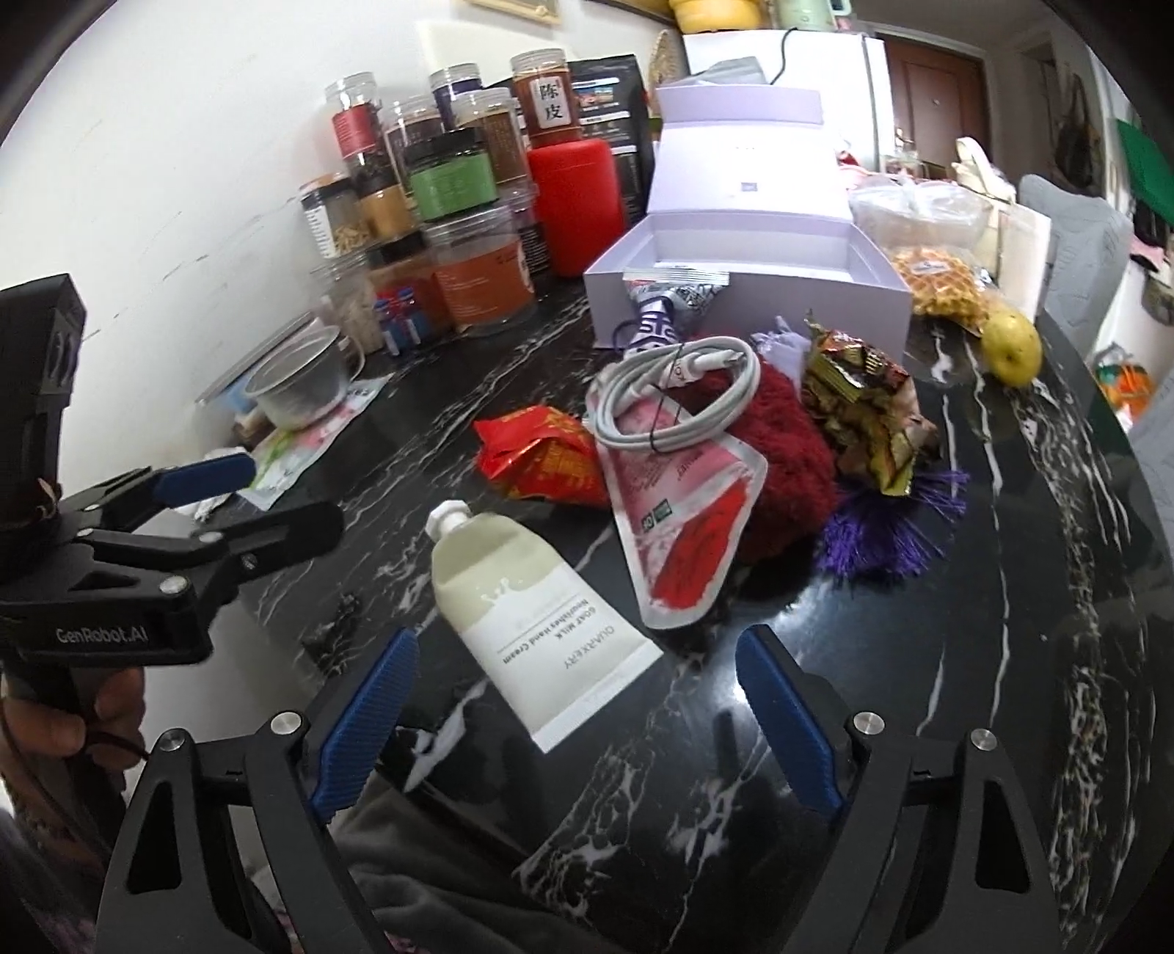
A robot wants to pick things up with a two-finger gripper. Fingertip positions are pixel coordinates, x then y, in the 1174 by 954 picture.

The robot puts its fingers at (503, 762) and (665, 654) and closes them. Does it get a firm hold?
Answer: No

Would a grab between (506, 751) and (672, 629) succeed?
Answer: No

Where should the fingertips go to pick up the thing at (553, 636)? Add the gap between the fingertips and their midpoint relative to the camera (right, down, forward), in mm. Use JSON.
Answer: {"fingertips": [[452, 677], [602, 564]], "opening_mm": 71, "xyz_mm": [-18, 44, 162]}

